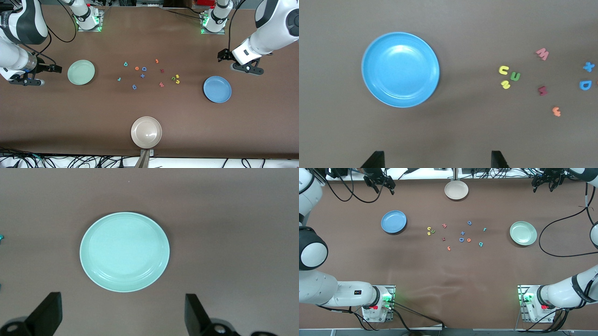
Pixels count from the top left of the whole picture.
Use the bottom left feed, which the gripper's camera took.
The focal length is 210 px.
In the pointing direction, the distance still to close between the jaws and the green plate at (124, 252) is 32.1 centimetres.
Relative to the jaws, the side-to-side position of the green plate at (124, 252) is 2.0 centimetres to the left.
